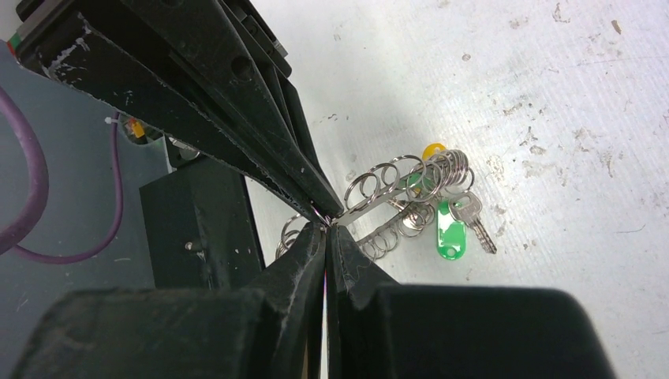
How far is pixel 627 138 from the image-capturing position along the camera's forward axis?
0.251 m

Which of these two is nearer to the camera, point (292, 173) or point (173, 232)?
point (292, 173)

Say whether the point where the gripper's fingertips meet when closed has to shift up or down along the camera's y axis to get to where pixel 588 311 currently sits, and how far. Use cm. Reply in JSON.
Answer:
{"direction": "down", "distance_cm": 7.0}

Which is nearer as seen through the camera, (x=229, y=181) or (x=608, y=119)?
(x=608, y=119)

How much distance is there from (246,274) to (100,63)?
0.873ft

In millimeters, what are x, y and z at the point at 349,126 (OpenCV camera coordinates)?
(17, -59, 326)

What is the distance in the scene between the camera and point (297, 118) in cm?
18.3

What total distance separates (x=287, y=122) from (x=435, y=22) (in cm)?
22.7

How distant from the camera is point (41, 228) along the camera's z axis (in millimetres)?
452

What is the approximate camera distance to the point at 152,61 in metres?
0.116

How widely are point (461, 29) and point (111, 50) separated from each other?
28.9cm

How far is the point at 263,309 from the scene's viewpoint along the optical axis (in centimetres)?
4.0

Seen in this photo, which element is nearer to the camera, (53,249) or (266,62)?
(266,62)

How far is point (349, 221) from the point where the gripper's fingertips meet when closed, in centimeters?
3.7

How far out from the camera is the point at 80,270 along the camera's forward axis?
41.9 cm

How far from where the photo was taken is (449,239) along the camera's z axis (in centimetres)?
28.1

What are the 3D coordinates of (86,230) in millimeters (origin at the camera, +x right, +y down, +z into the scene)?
(-307, 53, 424)

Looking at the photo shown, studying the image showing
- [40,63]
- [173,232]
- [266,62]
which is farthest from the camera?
[173,232]

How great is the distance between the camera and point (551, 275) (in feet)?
0.834

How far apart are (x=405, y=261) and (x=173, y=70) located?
9.12 inches

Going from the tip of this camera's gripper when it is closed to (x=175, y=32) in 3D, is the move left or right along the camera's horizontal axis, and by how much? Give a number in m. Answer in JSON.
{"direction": "left", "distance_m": 0.047}

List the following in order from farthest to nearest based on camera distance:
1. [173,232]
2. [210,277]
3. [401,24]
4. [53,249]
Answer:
1. [53,249]
2. [173,232]
3. [210,277]
4. [401,24]

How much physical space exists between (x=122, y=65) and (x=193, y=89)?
24mm

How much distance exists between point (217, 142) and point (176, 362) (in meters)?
0.117

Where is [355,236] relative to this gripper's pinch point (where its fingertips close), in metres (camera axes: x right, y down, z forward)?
(0.024, 0.025, 0.160)

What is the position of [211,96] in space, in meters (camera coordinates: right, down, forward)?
(-0.046, -0.035, 0.131)

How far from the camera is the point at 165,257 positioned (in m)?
0.376
